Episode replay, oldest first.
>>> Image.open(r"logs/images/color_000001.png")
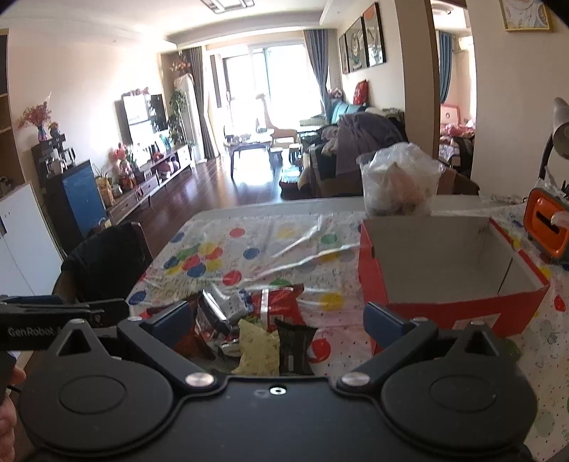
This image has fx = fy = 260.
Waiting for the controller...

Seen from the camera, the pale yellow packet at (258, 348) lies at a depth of 30.2 cm.
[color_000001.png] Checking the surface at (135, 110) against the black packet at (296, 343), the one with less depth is the black packet at (296, 343).
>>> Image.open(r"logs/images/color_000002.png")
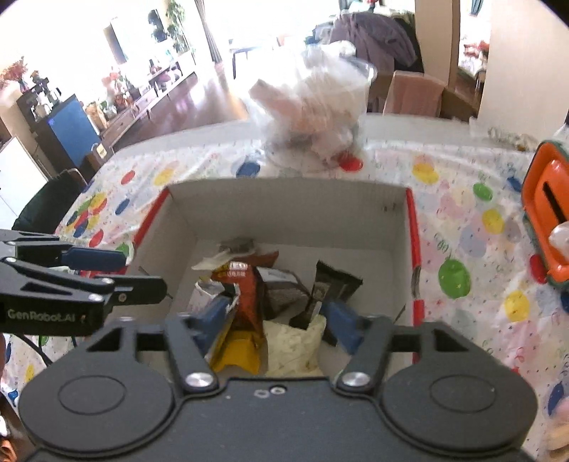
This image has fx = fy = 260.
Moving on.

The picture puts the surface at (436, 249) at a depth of 29.5 cm.
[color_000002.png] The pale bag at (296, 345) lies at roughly 21.9 cm from the camera.
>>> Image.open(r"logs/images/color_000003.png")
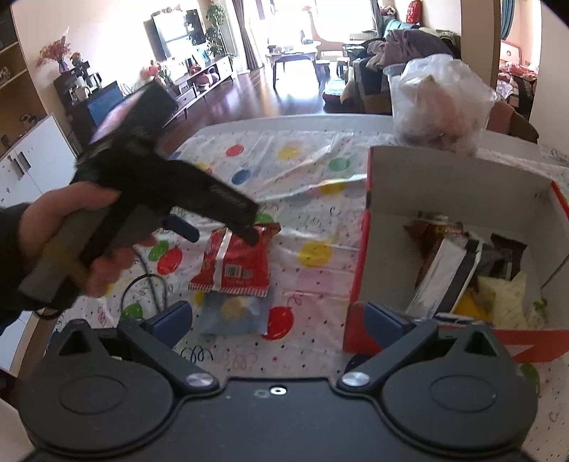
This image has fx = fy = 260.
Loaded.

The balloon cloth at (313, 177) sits 43.6 cm from the camera.
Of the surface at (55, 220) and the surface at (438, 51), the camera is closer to the surface at (55, 220).
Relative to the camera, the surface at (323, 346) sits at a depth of 25.4 cm.
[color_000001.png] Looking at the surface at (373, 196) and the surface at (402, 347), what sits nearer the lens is the surface at (402, 347).
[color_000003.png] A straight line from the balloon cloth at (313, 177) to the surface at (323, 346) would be 28.1 cm long.
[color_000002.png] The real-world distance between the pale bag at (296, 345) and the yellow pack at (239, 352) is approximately 6.2 cm.
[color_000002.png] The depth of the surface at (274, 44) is 266.8 cm.
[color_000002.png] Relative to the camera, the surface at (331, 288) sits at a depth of 26.0 cm.
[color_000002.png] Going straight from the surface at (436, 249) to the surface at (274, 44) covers 347.0 cm.
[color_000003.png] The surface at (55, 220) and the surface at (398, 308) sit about 32.0 cm from each other.
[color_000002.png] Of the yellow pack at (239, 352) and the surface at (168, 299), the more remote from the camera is the surface at (168, 299).
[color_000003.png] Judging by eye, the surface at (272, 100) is 291.2 cm from the camera.
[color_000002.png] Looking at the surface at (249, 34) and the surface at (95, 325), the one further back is the surface at (249, 34).
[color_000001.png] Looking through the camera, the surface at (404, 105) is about 184.9 cm away.
